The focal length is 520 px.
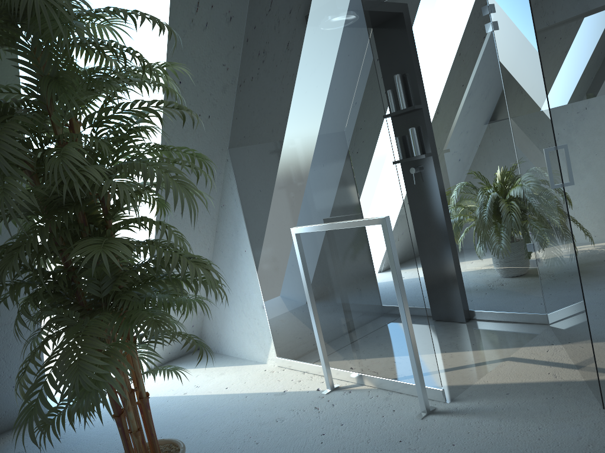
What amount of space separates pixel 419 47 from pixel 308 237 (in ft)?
4.52

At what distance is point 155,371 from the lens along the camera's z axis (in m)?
2.09

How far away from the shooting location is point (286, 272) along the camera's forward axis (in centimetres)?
295

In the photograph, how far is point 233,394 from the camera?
2928 mm

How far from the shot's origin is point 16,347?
114 inches

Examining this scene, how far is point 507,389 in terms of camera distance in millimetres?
2284

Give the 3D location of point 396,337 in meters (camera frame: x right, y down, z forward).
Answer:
(0.43, 0.52, 2.42)

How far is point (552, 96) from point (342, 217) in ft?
10.5

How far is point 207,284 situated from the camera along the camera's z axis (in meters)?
1.60

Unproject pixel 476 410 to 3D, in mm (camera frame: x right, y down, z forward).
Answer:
(718, 760, 2163)

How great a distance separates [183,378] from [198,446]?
3.40 feet

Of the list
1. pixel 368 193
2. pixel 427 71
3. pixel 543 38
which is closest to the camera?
pixel 368 193

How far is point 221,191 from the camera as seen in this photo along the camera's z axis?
3276 mm

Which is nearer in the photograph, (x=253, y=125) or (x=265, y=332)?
(x=253, y=125)

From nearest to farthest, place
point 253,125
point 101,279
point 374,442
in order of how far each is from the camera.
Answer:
point 101,279, point 374,442, point 253,125

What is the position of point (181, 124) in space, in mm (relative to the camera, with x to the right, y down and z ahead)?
(-652, -547, 2813)

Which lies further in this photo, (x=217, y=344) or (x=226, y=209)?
(x=217, y=344)

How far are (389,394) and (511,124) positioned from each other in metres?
1.55

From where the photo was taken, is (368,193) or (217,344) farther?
(217,344)

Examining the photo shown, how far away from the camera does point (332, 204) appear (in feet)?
8.35

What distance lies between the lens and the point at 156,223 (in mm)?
1654

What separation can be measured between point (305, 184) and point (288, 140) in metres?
0.25

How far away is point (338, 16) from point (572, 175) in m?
1.15
